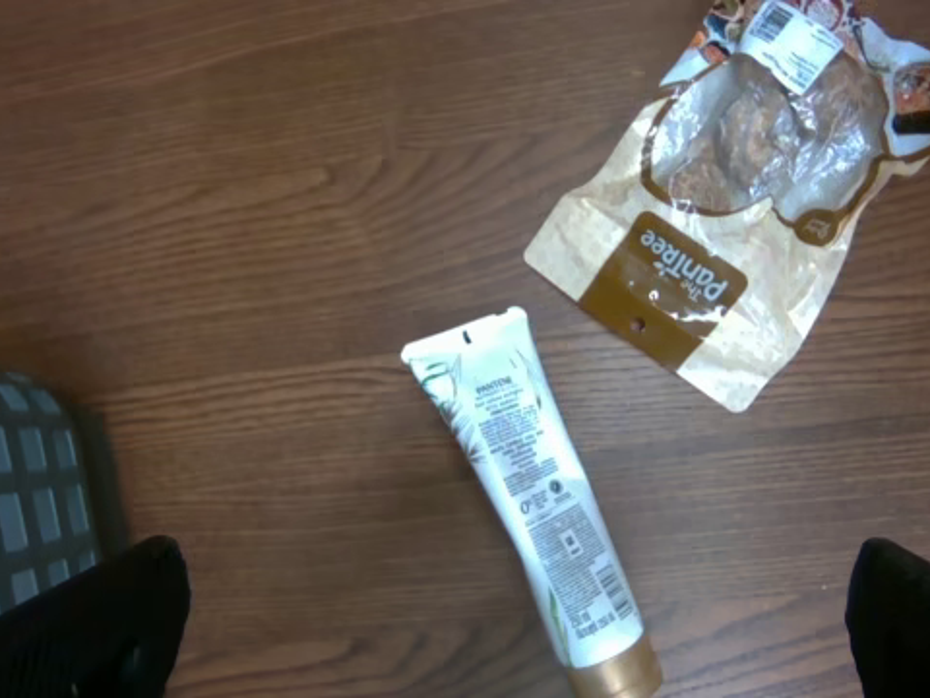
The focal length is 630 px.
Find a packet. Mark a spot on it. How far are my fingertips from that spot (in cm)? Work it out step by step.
Where the fingertips would meet: at (503, 573), depth ≈ 9.5 cm
Packet: at (692, 245), depth ≈ 35.6 cm
Ahead = object depth − fingertip depth = 35.6 − 9.5 = 26.1 cm
Right of the fingertips ≈ 10.4 cm
Down from the fingertips ≈ -9.4 cm
Total distance = √(ahead² + right² + down²) = √(26.1² + 10.4² + (-9.4)²) = 29.6 cm
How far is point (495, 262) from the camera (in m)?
0.381
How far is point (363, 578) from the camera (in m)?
0.370
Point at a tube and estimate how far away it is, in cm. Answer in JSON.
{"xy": [477, 369], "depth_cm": 34.5}
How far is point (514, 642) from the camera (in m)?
0.359
